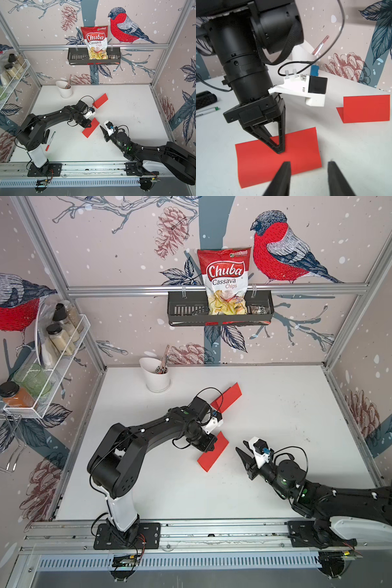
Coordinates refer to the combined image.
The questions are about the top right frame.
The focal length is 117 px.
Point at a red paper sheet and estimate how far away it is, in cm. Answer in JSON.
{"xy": [264, 167], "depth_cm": 19.7}
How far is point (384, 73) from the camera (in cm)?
53.5
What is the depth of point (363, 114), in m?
0.343
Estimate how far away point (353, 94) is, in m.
0.473
